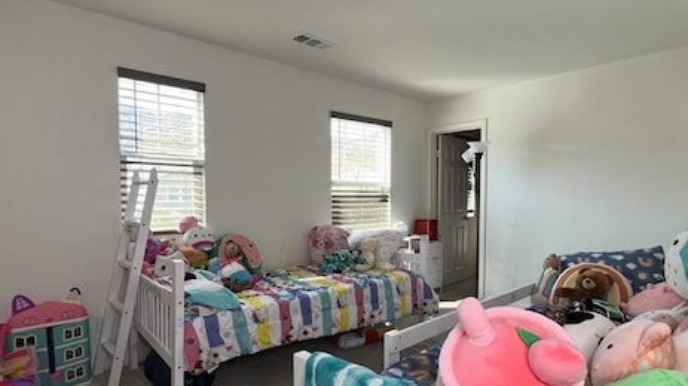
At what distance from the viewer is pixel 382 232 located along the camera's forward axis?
11.7 ft

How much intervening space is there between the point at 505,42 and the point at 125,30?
2570 millimetres

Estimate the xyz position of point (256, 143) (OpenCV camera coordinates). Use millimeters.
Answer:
(-702, -401, 3406)

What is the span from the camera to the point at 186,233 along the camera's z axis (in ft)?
9.67

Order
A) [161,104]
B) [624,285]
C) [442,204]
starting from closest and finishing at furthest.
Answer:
[624,285]
[161,104]
[442,204]

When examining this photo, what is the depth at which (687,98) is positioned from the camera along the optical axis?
2847 millimetres

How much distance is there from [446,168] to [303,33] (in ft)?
8.69

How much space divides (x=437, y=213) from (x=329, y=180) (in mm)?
1596

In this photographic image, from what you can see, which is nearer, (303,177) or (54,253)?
(54,253)

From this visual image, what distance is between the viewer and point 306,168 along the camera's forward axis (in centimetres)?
370

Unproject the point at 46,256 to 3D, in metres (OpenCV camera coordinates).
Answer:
(-1.75, 0.38, 2.55)

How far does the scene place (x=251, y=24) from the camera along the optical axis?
2774 mm

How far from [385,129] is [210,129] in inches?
75.3

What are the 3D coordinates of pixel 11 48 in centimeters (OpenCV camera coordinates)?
(-185, -81, 247)

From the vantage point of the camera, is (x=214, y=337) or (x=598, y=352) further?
(x=214, y=337)

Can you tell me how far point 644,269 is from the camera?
2.34 m

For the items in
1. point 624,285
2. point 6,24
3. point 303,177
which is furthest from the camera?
point 303,177

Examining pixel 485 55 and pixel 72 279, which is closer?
pixel 72 279

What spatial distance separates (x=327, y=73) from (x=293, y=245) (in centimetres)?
158

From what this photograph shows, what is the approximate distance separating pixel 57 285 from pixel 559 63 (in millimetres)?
3924

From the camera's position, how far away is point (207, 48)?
124 inches

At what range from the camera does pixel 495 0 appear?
229 cm

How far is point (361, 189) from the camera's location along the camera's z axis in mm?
4179
